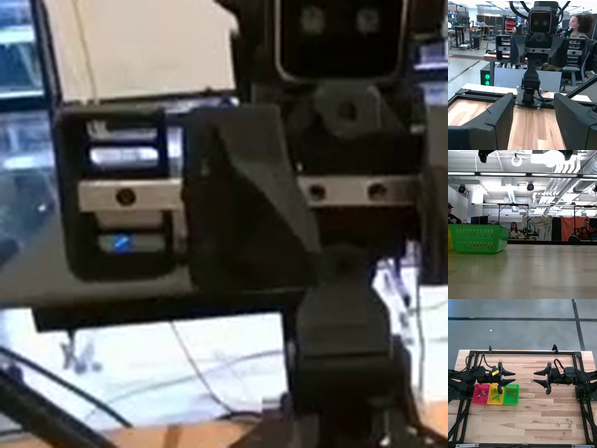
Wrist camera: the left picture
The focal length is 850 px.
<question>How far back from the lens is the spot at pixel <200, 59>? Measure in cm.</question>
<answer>315.2</answer>
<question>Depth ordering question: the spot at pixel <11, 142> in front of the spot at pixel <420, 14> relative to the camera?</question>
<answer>No.</answer>
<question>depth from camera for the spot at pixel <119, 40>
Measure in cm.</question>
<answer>313.3</answer>
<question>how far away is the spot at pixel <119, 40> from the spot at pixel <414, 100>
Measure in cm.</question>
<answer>292.5</answer>
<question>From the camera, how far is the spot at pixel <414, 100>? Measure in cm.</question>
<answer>29.7</answer>
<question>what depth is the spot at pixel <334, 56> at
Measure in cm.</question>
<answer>29.6</answer>
